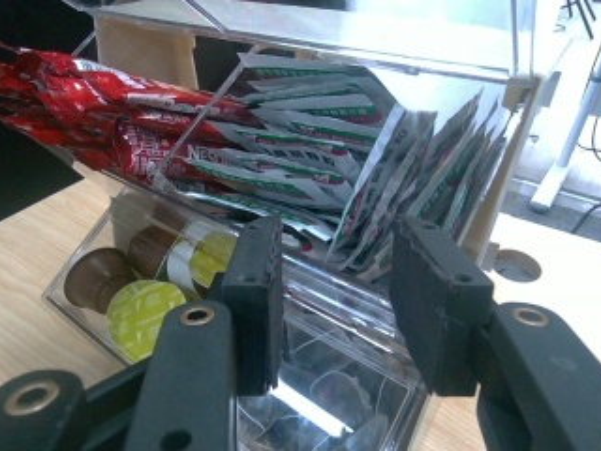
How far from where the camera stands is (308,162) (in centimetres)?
18.0

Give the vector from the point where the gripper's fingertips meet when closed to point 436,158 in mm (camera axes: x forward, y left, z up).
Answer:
(37, -40, 31)

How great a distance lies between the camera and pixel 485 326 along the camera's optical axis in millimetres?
70

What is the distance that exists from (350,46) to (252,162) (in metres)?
0.065

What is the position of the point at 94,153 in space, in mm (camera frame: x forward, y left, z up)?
(193, 97, 34)

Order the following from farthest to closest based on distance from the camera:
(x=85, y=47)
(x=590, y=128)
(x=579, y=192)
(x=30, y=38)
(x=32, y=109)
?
(x=590, y=128), (x=579, y=192), (x=30, y=38), (x=85, y=47), (x=32, y=109)

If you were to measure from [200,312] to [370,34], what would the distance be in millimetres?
164

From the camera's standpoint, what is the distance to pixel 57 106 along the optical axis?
0.180 meters

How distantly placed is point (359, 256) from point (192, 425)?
0.113m

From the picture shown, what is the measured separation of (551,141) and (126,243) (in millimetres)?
2100

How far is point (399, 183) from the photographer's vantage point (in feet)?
0.494

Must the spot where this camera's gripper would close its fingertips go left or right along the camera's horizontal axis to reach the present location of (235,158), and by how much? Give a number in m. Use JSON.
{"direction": "left", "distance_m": 0.039}

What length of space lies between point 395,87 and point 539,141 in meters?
2.082

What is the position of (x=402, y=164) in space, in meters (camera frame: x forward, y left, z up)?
(0.151, -0.038, 0.023)

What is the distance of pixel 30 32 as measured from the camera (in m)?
1.047

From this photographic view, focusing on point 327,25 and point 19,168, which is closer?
point 327,25

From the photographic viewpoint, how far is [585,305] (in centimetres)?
37.5

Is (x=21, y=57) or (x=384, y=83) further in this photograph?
(x=21, y=57)

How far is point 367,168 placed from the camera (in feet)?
0.502

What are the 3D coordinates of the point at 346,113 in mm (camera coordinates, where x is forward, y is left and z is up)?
(189, -21, 52)

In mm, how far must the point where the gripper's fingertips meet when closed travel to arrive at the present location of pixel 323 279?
41

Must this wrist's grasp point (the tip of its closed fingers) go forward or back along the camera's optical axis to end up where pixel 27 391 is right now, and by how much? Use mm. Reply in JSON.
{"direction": "back", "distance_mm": 58}

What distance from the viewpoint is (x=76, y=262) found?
1.011ft

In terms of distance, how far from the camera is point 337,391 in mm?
240

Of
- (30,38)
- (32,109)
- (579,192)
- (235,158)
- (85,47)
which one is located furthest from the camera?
(579,192)

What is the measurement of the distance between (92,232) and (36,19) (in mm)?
1043

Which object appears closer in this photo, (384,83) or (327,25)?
(384,83)
